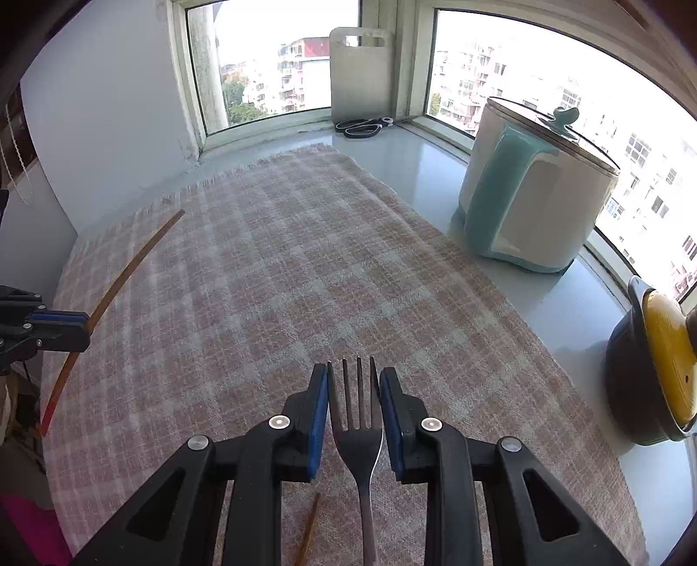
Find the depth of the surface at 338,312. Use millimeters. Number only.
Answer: 214
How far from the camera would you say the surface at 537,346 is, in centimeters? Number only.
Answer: 19.5
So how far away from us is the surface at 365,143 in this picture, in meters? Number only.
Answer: 0.427
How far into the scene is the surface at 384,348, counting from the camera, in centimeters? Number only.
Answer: 19.6
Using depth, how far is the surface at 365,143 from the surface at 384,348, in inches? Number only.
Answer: 15.7
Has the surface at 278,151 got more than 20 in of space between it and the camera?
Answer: No.
